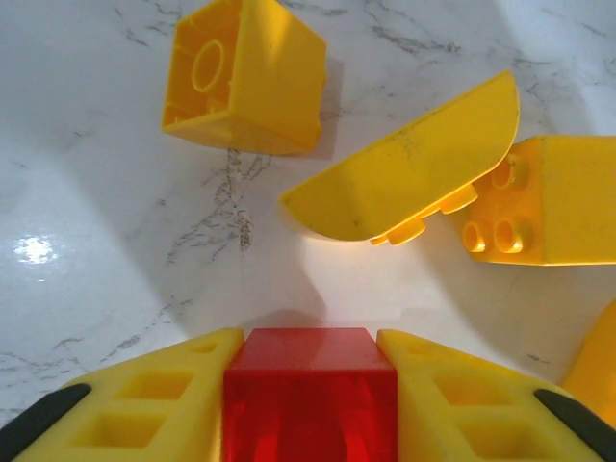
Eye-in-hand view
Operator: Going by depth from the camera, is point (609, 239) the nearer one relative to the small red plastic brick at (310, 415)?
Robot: no
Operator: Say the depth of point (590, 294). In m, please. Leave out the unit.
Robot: 0.124
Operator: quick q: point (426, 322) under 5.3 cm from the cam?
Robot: no
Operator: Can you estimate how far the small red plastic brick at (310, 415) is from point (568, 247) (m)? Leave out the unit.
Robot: 0.071
